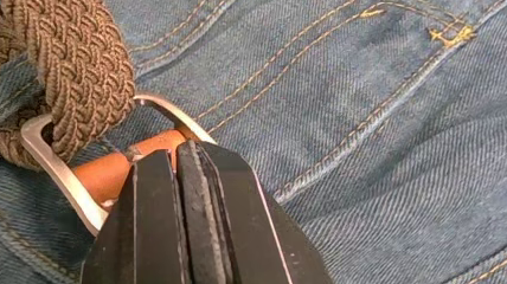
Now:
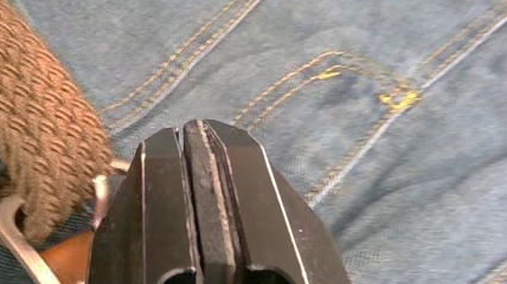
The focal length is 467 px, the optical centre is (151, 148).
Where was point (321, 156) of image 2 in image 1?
[364, 93]
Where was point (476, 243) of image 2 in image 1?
out of view
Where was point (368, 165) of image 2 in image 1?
[418, 103]
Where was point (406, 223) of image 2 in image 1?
[463, 161]
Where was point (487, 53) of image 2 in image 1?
out of view
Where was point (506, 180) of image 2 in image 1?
out of view
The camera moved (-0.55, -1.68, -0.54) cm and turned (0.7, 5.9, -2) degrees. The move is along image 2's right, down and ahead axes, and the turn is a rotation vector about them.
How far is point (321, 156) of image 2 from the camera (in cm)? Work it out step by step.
Match in image 1: (364, 93)
Lens distortion: small
Corrected for the turn = (364, 93) rotated by (-0.7, -5.9, 2) degrees = (310, 107)
Shift in y = 107 - 156 = -49 px
Pixels from centre = 107 - 148 = -41 px
Depth = (focal length × move down - pixels from centre × move ahead) / shift = (467 × (-1.68) - (-41) × (-0.54)) / (-49) = (-784.56 - 22.14) / (-49) = -806.7 / (-49) = 16.5 cm
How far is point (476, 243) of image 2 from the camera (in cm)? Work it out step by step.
Match in image 1: out of view, so can't triangulate
Depth by eye ≈ 16.2 cm
